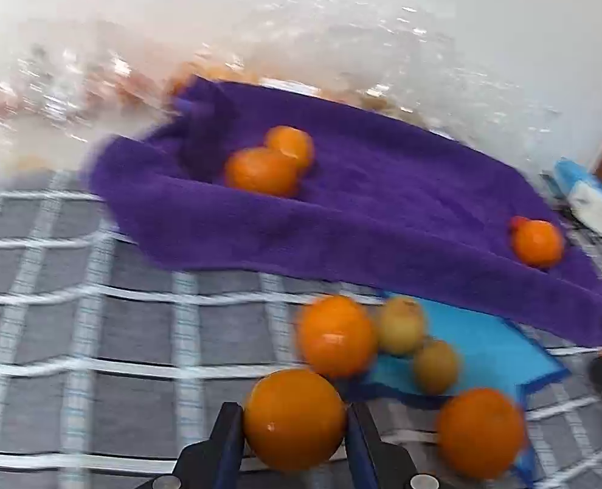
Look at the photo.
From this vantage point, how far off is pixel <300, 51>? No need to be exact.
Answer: ~0.38 m
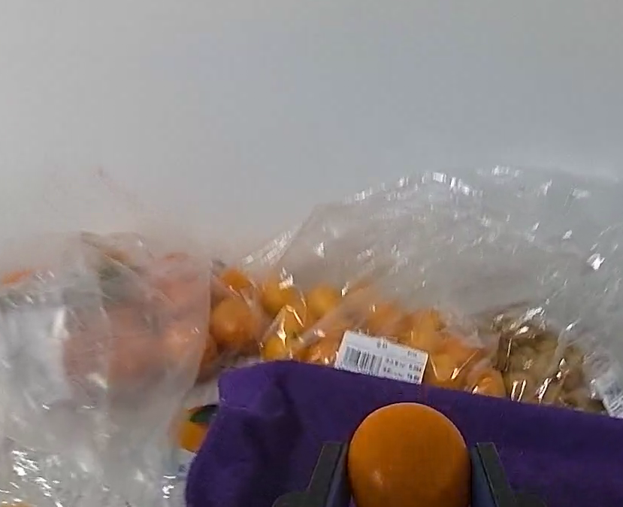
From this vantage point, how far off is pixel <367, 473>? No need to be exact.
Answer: ~0.09 m
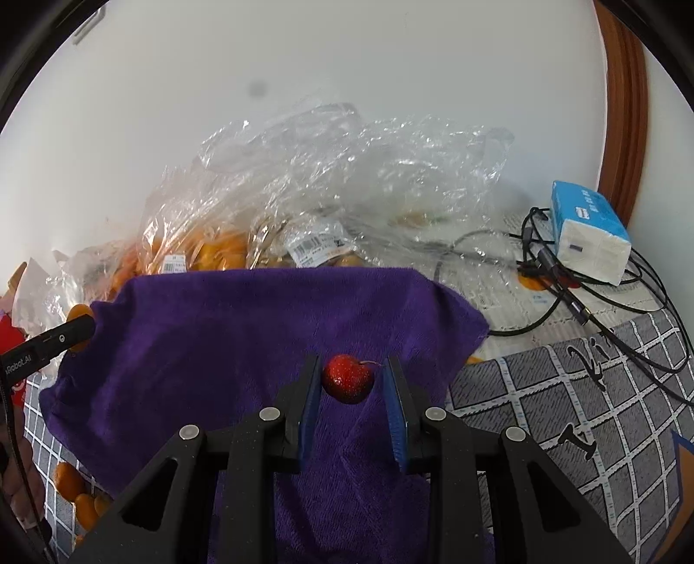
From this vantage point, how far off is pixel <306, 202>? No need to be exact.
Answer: ~0.25 m
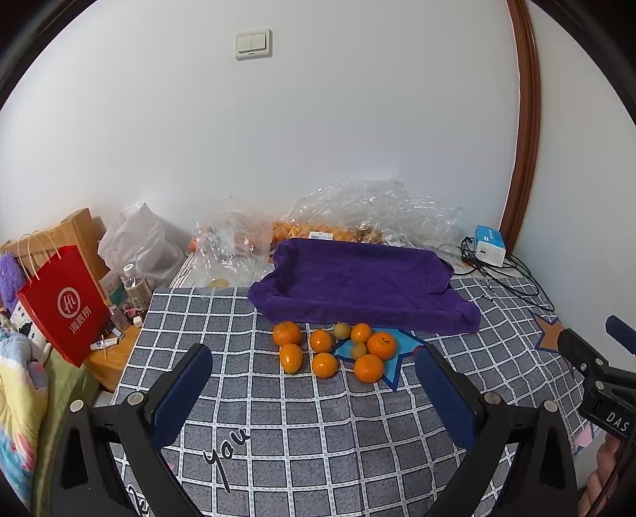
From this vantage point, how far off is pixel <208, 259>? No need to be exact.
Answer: ~0.46 m
